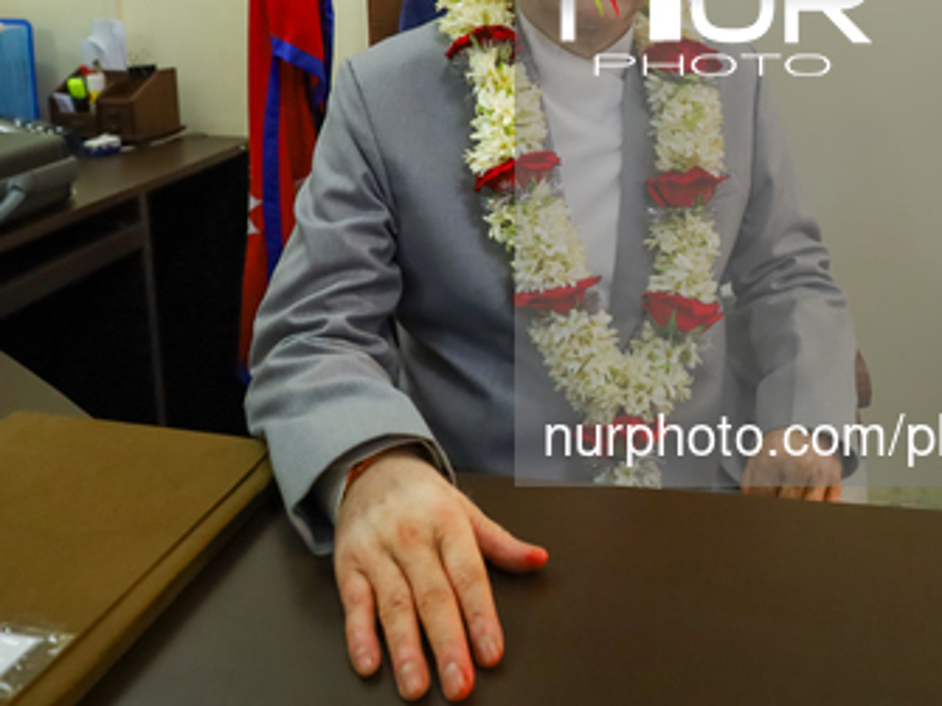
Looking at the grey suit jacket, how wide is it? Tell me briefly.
17.5 inches
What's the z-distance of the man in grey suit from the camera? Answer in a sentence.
I'd estimate 33.1 inches.
